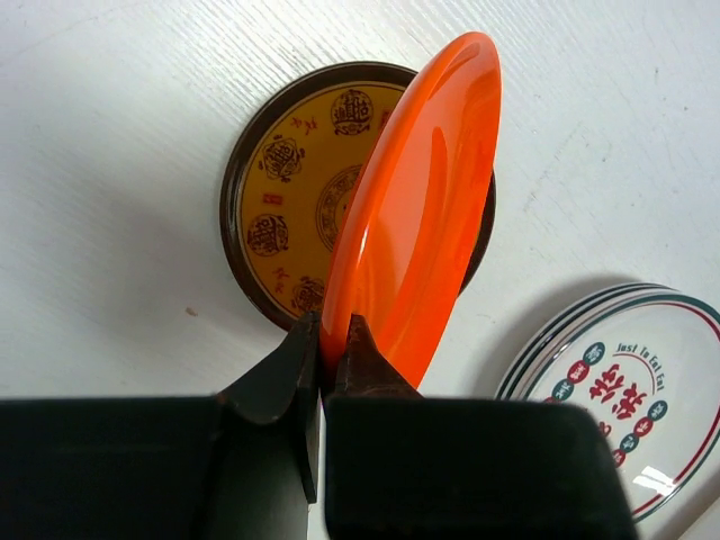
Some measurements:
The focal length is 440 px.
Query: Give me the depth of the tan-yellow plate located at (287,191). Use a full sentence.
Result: In this image, the depth of the tan-yellow plate located at (287,191) is roughly 9.0 inches.
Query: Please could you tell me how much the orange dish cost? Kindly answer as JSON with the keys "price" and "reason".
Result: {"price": null, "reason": "I'm sorry, but the price can't be told from the photo."}
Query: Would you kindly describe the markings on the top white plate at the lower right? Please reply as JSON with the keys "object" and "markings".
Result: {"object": "top white plate at the lower right", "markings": "red Chinese-style characters, small red and teal circles, and curved English lettering"}
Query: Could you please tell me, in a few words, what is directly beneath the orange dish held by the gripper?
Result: A yellow-brown plate with a dark rim
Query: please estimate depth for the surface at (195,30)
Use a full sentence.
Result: The surface at (195,30) is at a depth of 7.9 inches.
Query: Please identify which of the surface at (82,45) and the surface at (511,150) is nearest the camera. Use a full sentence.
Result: Of the surface at (82,45) and the surface at (511,150), nearest the camera position is the surface at (82,45).
